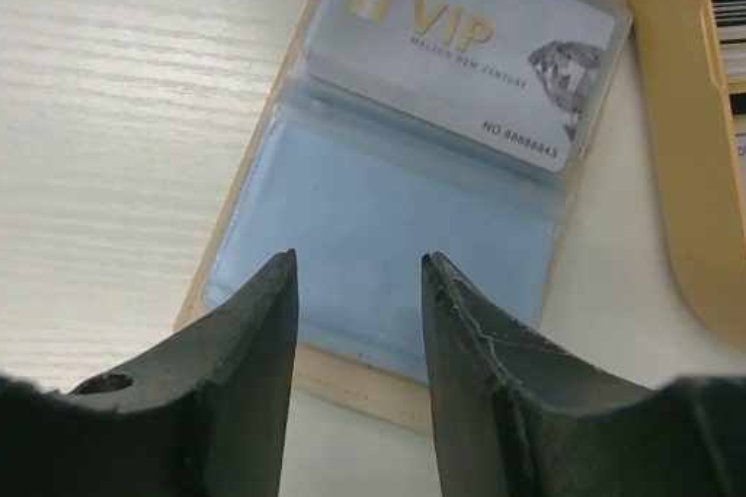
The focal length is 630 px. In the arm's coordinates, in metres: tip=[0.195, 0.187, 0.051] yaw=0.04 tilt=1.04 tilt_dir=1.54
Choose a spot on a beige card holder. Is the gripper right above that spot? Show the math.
Beige card holder: at (348, 382)
Spot straight below the gripper: (342, 268)
Error right in the picture ≈ 0.002 m
Error up in the picture ≈ -0.033 m
Picture right, in the arm's axes = (cos(yaw), sin(yaw)) = (cos(0.04), sin(0.04)) = (0.999, 0.040)
Picture up, in the arm's axes = (-sin(yaw), cos(yaw)) = (-0.040, 0.999)
Move = error right × picture right + error up × picture up = 0.002 × (0.999, 0.040) + (-0.033) × (-0.040, 0.999) = (0.003, -0.033) m
New position = tip + move = (0.195, 0.187) + (0.003, -0.033) = (0.198, 0.154) m
Length of the move = √(0.003² + (-0.033)²) = 0.033 m
Lined up (within 0.02 m)? 0.033 ≥ 0.02, so no
